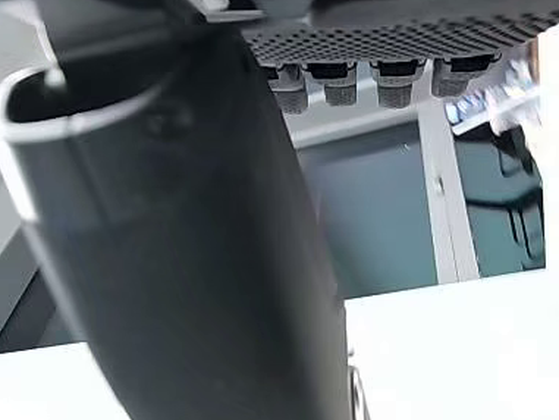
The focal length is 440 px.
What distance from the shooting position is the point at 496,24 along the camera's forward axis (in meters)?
0.057

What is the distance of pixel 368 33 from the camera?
6.5cm

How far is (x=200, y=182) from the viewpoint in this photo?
51 mm

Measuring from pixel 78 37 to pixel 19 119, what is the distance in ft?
0.035

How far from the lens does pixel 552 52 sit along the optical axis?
2.256 ft

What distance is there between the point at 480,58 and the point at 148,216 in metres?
0.086

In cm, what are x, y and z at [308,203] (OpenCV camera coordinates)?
(0.5, -0.1, 7.0)

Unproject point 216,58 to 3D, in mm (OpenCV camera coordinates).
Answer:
(-7, -18, 53)

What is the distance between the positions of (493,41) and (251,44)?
0.039 meters

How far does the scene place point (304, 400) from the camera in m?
0.065

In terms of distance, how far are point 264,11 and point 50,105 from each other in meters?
0.026

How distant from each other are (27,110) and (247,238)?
0.026 m

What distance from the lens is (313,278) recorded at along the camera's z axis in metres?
0.066

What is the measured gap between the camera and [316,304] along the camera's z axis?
66 millimetres

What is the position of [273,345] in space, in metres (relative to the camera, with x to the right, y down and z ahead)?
(-0.001, 0.018, 0.060)

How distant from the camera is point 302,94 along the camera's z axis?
13.8 cm

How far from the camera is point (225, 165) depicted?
0.172ft
